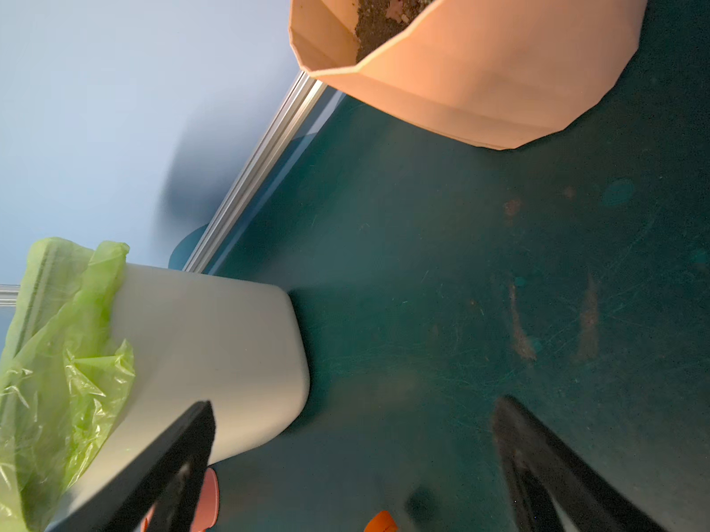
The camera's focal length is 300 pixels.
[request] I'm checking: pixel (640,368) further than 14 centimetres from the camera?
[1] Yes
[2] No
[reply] [1] Yes
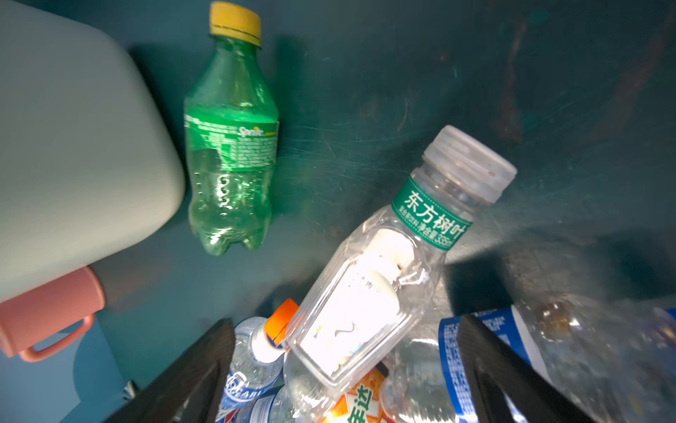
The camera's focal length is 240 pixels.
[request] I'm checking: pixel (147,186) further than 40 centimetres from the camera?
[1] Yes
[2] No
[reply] [2] No
